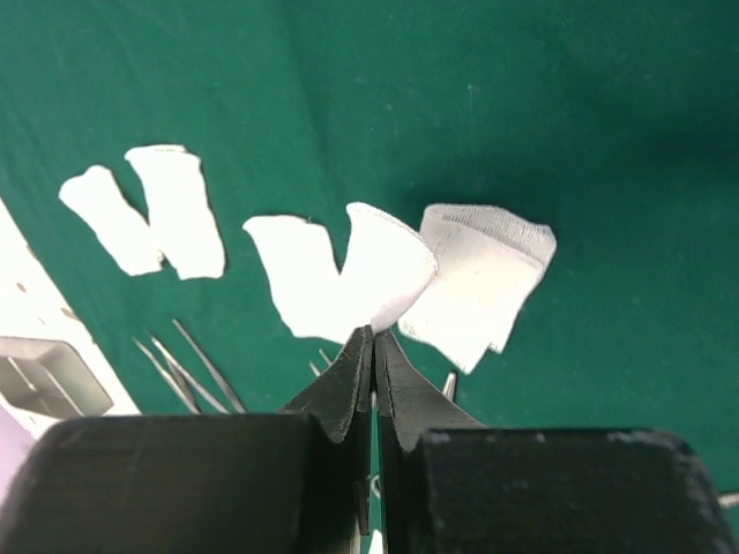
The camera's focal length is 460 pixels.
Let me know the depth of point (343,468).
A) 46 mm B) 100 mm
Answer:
A) 46 mm
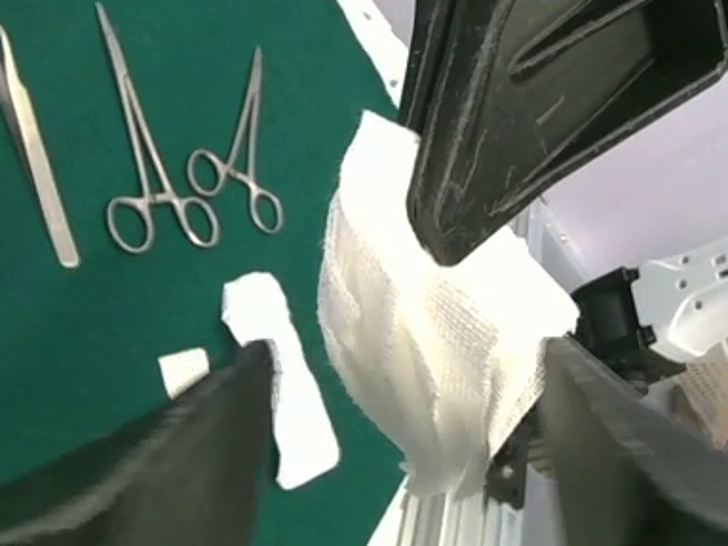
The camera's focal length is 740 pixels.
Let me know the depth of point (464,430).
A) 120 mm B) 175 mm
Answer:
A) 120 mm
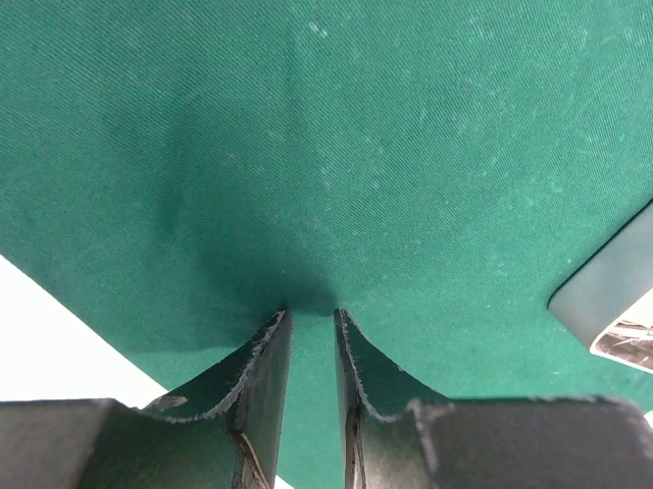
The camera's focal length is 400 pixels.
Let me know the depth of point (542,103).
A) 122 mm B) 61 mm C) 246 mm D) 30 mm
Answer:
A) 122 mm
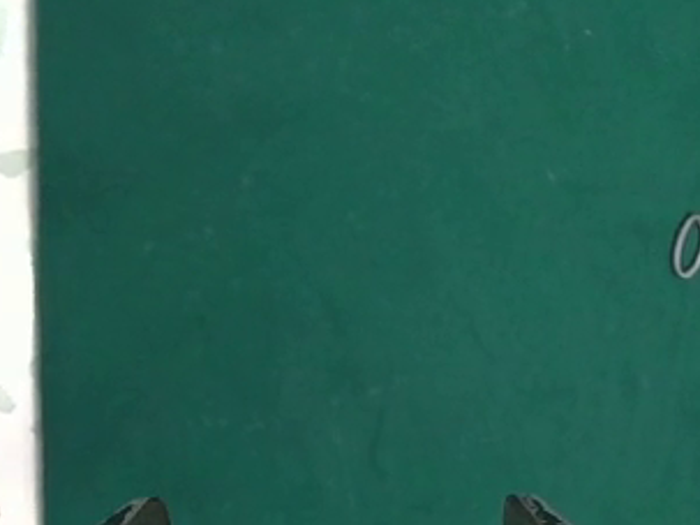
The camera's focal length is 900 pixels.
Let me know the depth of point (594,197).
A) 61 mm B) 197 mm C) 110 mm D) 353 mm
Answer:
D) 353 mm
